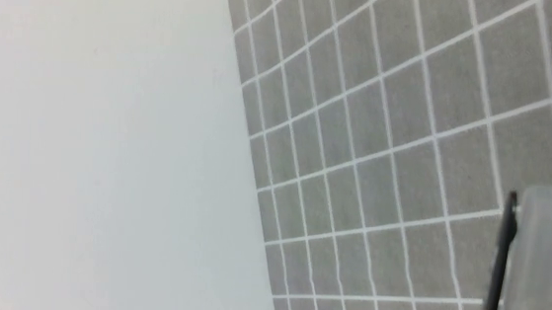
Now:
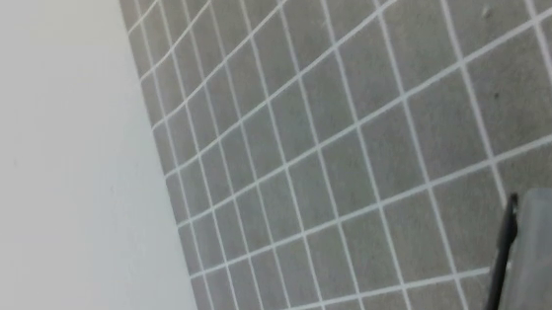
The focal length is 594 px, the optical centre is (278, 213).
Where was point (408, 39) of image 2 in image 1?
out of view
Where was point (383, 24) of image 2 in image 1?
out of view
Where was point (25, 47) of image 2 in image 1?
out of view
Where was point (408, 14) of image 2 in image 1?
out of view
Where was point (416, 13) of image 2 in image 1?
out of view
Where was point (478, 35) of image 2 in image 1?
out of view
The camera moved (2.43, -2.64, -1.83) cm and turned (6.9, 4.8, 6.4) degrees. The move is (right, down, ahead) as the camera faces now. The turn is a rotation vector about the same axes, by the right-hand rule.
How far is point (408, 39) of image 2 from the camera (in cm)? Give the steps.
Match in image 1: out of view, so can't triangulate
Depth ≈ 31.4 cm
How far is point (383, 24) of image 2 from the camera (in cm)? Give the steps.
Match in image 1: out of view, so can't triangulate
Depth ≈ 32.7 cm
